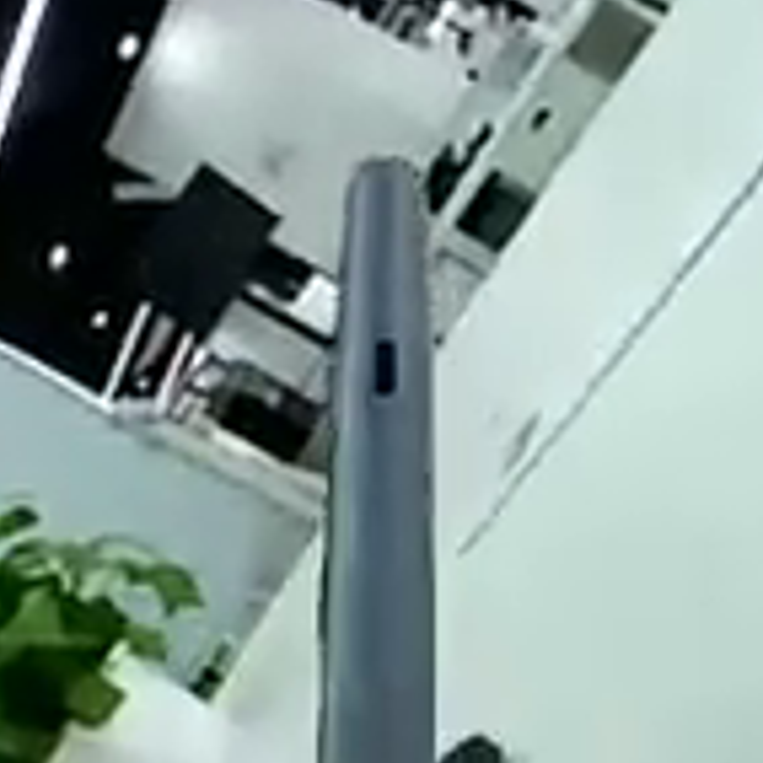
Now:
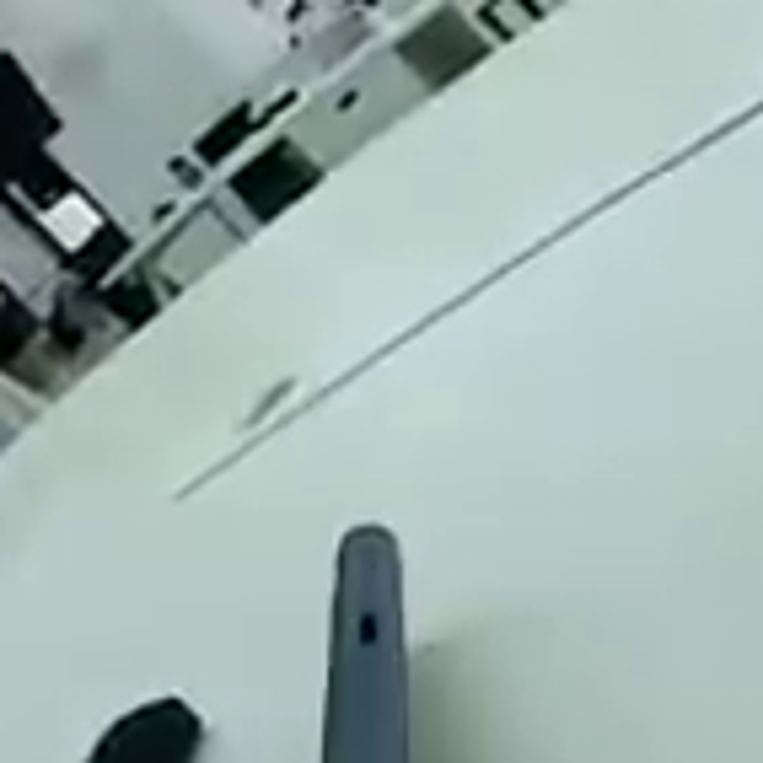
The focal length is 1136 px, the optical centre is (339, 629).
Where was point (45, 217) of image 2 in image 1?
[294, 308]
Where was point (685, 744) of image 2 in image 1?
out of view
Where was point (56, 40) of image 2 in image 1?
[247, 138]
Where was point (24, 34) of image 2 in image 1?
[215, 142]
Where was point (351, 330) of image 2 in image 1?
[577, 356]
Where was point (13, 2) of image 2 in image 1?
[194, 115]
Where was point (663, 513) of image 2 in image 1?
out of view
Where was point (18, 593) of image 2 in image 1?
hidden
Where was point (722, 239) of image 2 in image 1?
out of view
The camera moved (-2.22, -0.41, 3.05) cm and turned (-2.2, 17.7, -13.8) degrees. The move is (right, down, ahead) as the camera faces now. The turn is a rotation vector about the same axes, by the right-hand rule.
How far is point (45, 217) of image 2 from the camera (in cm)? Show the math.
Same point in image 1: (294, 308)
Lens distortion: too large to triangulate
Depth ≈ 482.3 cm
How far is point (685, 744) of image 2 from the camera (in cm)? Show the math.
Same point in image 1: out of view, so can't triangulate
Depth ≈ 15.3 cm
